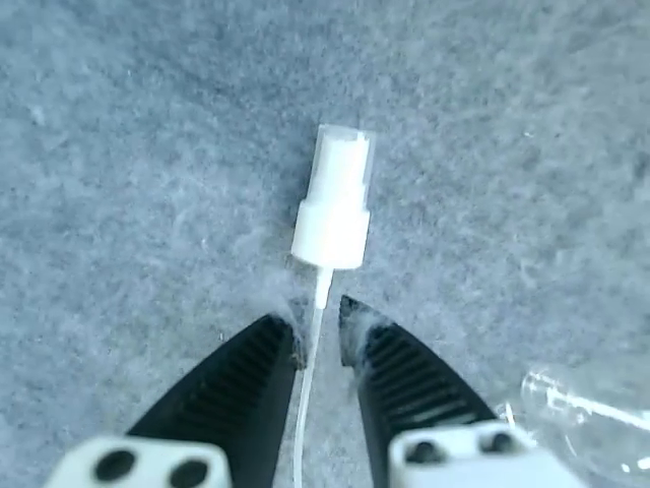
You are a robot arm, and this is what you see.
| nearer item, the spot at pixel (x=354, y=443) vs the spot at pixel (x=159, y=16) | spot at pixel (x=159, y=16) |
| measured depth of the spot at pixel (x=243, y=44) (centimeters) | 14 |
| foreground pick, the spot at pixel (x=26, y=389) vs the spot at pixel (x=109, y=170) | spot at pixel (x=109, y=170) |
